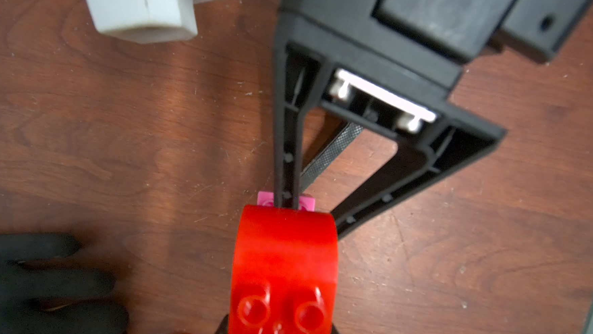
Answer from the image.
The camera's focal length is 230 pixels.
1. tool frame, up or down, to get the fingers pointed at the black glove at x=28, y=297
down
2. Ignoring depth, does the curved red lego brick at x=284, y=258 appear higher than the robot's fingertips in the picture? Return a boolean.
true
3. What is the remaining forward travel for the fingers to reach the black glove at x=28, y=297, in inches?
approx. 2 inches
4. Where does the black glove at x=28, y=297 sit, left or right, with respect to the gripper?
left
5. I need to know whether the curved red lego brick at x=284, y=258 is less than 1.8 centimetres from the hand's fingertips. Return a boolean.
false
